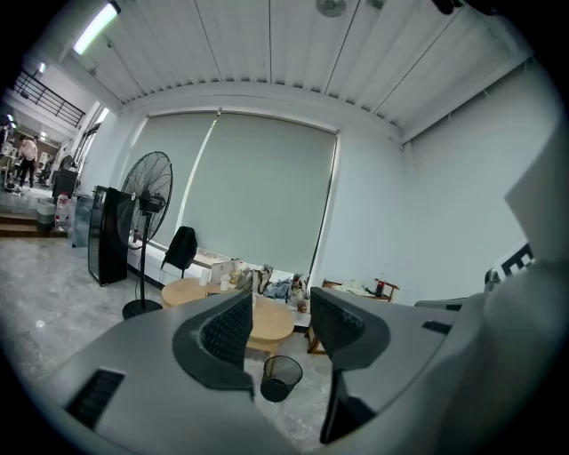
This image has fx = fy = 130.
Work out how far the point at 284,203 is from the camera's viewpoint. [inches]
59.6 inches
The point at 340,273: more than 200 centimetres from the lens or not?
no
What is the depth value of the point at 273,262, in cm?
148.0 centimetres
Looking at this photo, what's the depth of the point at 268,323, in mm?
756 millimetres
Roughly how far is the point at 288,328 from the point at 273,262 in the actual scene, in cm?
78.5 centimetres
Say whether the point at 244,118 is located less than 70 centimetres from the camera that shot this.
no
